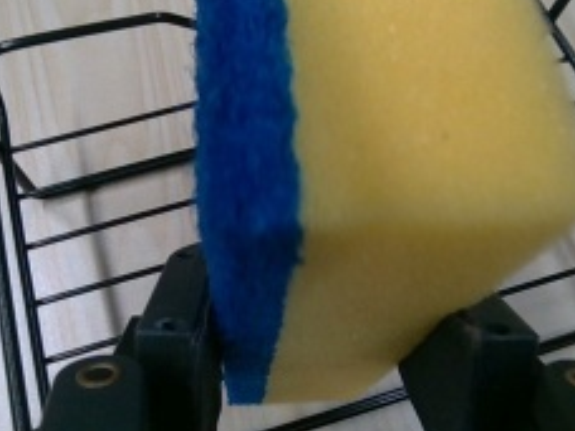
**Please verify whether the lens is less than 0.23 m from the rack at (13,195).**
yes

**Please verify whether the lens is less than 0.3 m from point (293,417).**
yes

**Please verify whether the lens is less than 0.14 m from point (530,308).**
no

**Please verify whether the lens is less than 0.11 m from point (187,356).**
yes

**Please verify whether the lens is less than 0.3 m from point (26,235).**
yes

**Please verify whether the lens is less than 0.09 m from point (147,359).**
yes

